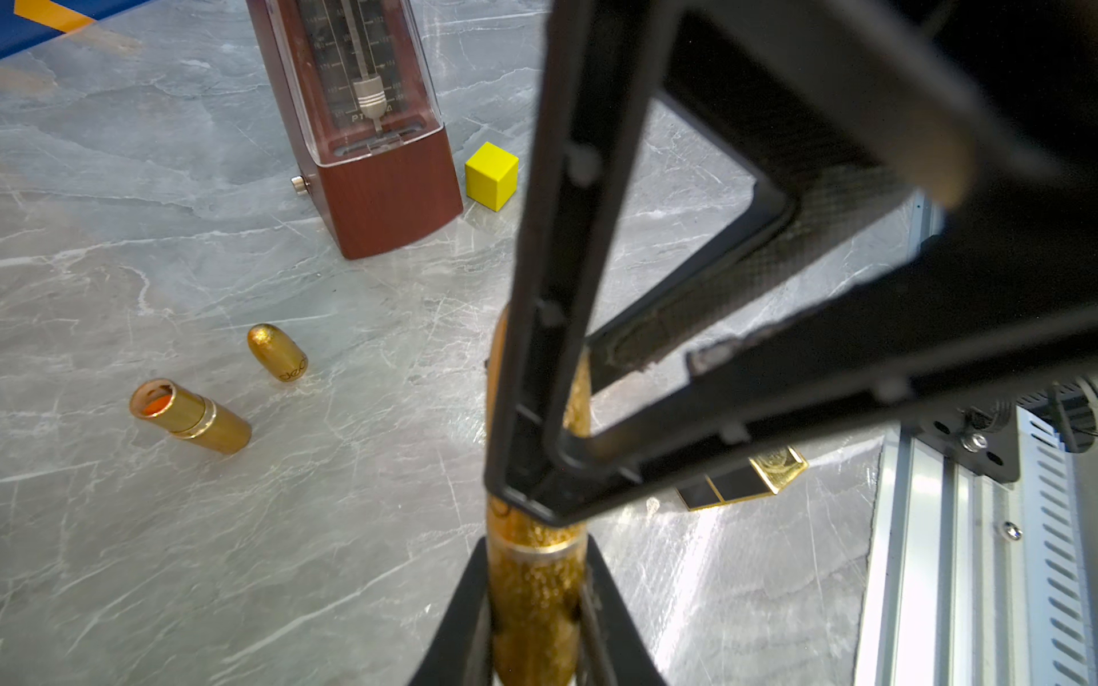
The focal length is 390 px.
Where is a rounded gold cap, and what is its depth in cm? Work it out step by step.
Pixel: (272, 346)
Endpoints: (252, 327), (301, 375)
Size in the image = √((301 - 252)² + (375 - 327)²) = 69 px
True size ≈ 3.7 cm
Distance = focal length · true size / size in the image = 390 · 3.7 / 69 = 20.9 cm
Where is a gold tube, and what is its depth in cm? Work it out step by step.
Pixel: (196, 420)
Endpoints: (135, 390), (246, 444)
Size in the image = √((246 - 135)² + (444 - 390)²) = 123 px
True size ≈ 5.7 cm
Distance = focal length · true size / size in the image = 390 · 5.7 / 123 = 18.1 cm
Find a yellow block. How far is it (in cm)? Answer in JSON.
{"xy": [493, 165], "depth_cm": 28.1}
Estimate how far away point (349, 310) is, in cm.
24.9
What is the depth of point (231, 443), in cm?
19.7
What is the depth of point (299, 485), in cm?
20.3
